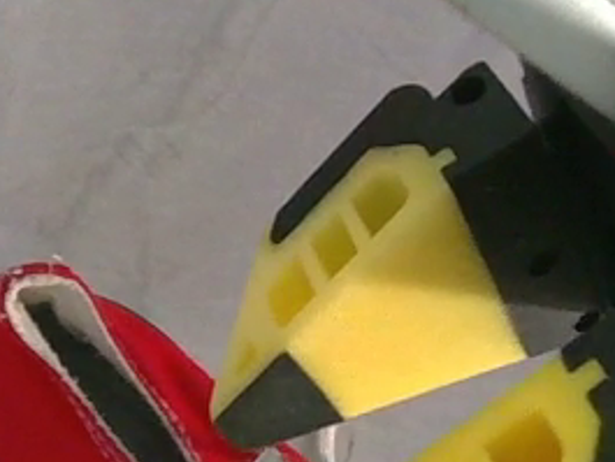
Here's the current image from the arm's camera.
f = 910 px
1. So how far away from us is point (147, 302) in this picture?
308 mm.
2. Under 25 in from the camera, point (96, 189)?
Yes.
